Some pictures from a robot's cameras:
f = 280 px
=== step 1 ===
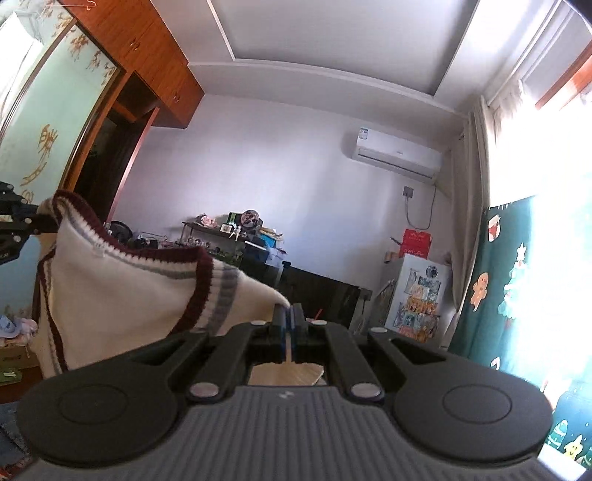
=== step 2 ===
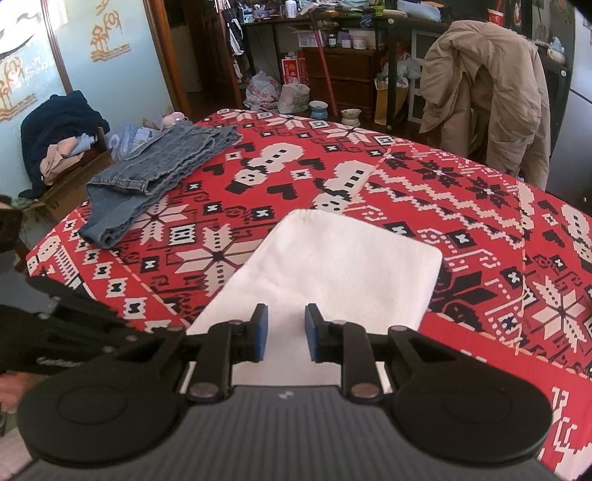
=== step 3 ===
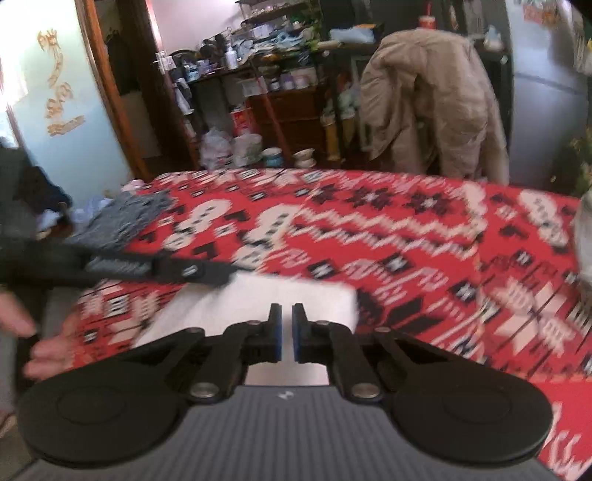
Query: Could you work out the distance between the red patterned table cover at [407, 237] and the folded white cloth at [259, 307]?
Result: 19 centimetres
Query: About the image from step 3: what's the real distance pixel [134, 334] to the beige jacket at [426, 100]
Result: 104 centimetres
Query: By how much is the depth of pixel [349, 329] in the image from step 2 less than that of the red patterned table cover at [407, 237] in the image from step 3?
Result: 19 centimetres
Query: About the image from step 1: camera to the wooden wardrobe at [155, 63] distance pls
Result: 185 centimetres
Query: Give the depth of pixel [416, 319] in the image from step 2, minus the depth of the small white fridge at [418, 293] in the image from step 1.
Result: -132 centimetres
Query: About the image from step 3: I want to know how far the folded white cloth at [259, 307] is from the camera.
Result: 18 centimetres
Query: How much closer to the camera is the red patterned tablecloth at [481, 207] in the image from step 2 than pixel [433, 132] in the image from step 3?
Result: 60 centimetres
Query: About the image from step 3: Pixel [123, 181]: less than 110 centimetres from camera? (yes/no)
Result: no
